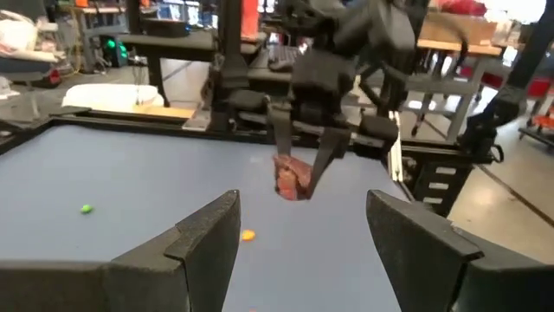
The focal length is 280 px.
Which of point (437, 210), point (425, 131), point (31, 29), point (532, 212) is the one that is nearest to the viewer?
point (437, 210)

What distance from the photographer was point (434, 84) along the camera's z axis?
249.6cm

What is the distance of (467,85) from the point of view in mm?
2487

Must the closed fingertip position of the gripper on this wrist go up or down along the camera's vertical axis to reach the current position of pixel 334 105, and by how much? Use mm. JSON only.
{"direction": "up", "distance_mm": 77}

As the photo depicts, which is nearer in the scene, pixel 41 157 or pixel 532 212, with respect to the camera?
pixel 41 157

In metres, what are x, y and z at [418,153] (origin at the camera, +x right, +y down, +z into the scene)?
(0.324, -0.011, 0.649)

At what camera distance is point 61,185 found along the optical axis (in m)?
0.432

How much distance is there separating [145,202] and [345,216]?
305 millimetres

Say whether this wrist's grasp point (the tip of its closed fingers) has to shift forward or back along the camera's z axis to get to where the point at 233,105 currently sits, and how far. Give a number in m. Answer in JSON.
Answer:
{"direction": "forward", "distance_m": 0.209}

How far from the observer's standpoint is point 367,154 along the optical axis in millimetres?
340

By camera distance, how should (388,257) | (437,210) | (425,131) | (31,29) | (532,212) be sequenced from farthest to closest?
(425,131)
(31,29)
(532,212)
(437,210)
(388,257)

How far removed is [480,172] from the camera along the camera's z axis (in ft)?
8.182

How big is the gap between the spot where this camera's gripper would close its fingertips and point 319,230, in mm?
308

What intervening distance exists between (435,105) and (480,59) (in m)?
0.670

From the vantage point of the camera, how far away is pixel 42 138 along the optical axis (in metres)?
0.558

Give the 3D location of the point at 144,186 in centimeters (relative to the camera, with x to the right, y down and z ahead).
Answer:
(-21.8, 4.5, 45.3)

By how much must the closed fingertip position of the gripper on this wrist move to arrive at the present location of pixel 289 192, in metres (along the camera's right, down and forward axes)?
(0.001, 0.016, 0.182)

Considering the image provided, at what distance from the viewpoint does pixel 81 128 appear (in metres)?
0.613

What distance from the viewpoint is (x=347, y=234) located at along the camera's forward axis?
400mm

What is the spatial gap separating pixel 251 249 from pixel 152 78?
3.049m

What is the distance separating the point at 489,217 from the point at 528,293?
2358mm

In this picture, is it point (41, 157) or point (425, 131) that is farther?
point (425, 131)

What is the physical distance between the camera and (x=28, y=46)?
235.9cm

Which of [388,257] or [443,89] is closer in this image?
[388,257]

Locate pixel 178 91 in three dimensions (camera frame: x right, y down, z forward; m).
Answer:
(-1.186, -0.793, 3.304)

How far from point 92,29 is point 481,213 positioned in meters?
5.303

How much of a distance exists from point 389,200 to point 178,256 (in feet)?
0.217
